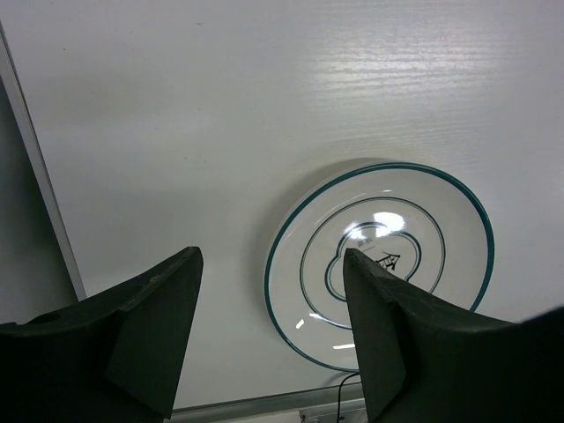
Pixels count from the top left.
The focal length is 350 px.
> How far must I push the gripper forward so the fingertips line up with the white plate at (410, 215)?
A: 9.8 cm B: 28.3 cm C: 16.7 cm
A
> How far is the white plate displaced sideways from the gripper fingers?
A: left: 11.0 cm B: right: 11.0 cm
B
